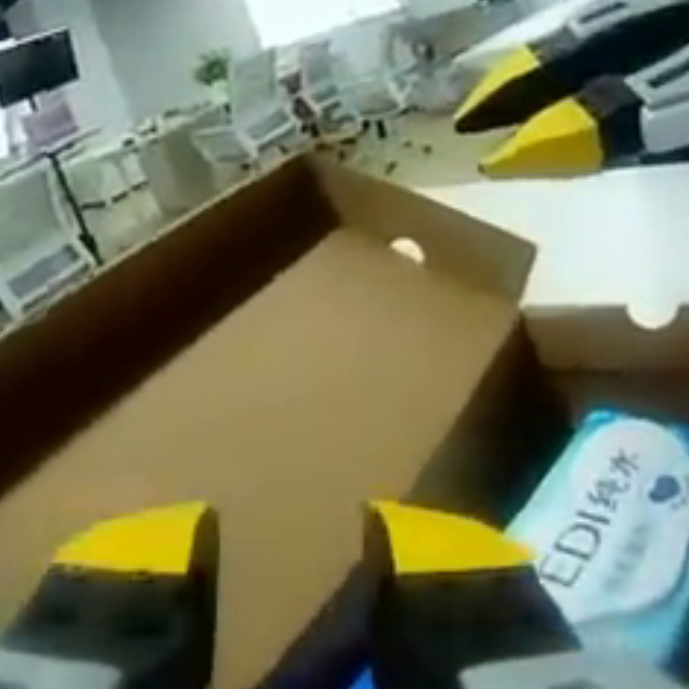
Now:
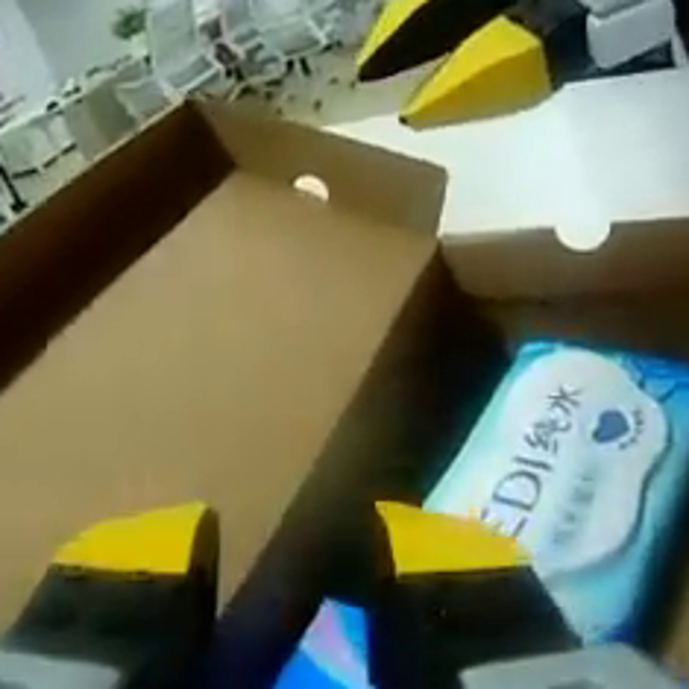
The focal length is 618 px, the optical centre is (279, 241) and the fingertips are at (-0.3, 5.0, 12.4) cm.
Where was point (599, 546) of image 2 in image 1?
[646, 593]
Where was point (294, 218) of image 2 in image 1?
[390, 279]
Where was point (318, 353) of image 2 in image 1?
[406, 406]
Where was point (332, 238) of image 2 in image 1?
[424, 301]
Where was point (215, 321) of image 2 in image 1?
[311, 368]
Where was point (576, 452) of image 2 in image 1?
[632, 510]
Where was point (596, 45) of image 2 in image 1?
[649, 134]
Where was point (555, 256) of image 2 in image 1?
[625, 332]
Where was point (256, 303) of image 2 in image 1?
[351, 356]
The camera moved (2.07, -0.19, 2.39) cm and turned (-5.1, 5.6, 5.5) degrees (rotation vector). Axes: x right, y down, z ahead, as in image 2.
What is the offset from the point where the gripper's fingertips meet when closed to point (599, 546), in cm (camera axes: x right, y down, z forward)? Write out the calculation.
In image 1: (646, 593)
Lens distortion: too large to triangulate
Estimated depth ≈ 16.8 cm
Right of the camera ≈ 10.7 cm
Down from the camera ≈ 10.2 cm
Offset = (right, down, depth) - fingertips = (10.7, 10.2, 16.8) - (-0.3, 5.0, 12.4) = (11.0, 5.2, 4.4) cm
Between the fingers? no
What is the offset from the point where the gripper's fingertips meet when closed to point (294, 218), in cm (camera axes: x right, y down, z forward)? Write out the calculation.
In image 1: (390, 279)
Lens distortion: small
Without the rotation = (390, 279) rotated by (5.1, -5.6, -5.5) degrees = (329, 216)
Shift in x = 329 - 294 = 35 px
Pixels from centre = 329 - 279 = 50 px
Depth = (focal length * move right - pixels from centre * move ahead) / shift = (618 * 2.07 - 50 * 2.39) / 35 = (1279.26 - 119.5) / 35 = 1159.76 / 35 = 33.1 cm
Right of the camera = (x - centre x) * depth / focal length = (294 - 279) * 33.1 / 618 = 0.8 cm
Down from the camera = (y - centre y) * depth / focal length = (218 - 241) * 33.1 / 618 = -1.2 cm
Offset = (right, down, depth) - fingertips = (0.8, -1.2, 33.1) - (-0.3, 5.0, 12.4) = (1.1, -6.2, 20.7) cm
Between the fingers? no
